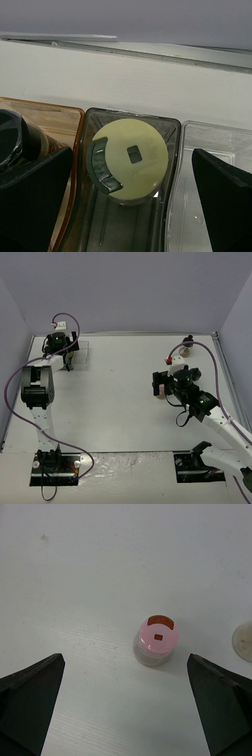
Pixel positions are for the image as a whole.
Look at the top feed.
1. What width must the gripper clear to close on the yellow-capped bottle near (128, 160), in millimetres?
45 millimetres
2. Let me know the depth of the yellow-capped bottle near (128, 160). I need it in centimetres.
11.6 centimetres
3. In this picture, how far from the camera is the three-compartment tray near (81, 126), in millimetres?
168 millimetres
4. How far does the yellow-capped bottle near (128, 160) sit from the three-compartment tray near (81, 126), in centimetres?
6.9 centimetres
